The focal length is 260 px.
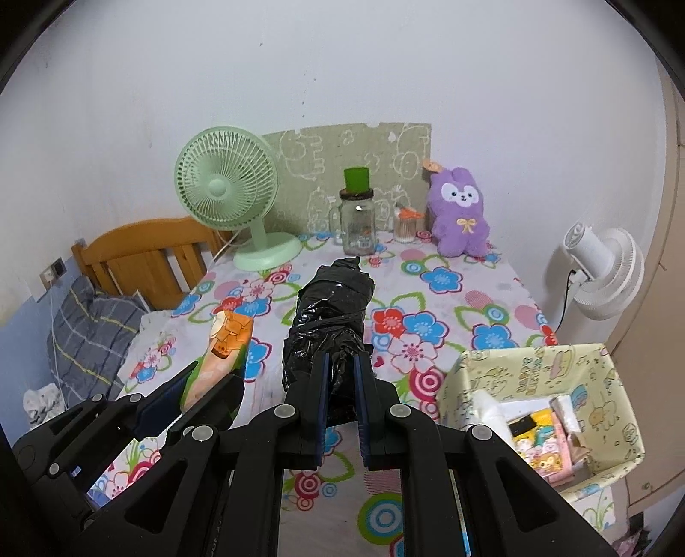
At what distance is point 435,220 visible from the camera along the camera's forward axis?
56.8cm

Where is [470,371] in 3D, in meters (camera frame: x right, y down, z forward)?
(0.122, 0.072, 0.219)

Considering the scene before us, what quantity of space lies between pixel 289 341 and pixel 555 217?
840 millimetres

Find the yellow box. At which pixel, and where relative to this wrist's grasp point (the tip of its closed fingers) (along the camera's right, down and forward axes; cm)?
(534, 364), offset (19.3, 3.4, 7.4)

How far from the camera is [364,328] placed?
39.2 centimetres

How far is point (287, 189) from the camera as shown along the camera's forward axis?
0.639 m

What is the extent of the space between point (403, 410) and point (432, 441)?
0.052ft

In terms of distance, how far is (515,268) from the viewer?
2.280ft

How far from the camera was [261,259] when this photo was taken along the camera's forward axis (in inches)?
22.53

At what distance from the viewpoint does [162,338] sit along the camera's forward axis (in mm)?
409

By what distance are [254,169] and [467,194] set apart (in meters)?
0.444

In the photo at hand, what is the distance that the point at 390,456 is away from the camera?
6.5 centimetres

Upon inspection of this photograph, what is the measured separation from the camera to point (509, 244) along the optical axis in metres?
0.652

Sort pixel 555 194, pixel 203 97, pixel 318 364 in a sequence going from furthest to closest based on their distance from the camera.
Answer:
1. pixel 555 194
2. pixel 203 97
3. pixel 318 364

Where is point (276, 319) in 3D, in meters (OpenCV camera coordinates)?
(-0.106, 0.042, 0.429)

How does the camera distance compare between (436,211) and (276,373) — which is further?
(436,211)

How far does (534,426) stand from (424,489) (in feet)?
0.800

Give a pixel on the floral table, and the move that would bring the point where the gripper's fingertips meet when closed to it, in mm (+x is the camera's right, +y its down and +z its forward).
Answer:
(492, 300), offset (268, -25, 282)

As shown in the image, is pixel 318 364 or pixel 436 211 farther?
pixel 436 211
